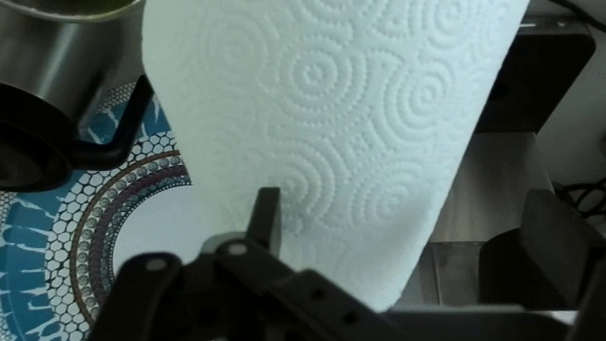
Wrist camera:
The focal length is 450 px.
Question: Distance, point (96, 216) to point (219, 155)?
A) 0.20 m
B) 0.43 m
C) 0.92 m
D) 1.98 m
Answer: B) 0.43 m

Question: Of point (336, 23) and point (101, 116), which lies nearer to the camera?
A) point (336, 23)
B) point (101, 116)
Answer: A) point (336, 23)

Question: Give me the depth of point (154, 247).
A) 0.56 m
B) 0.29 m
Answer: A) 0.56 m

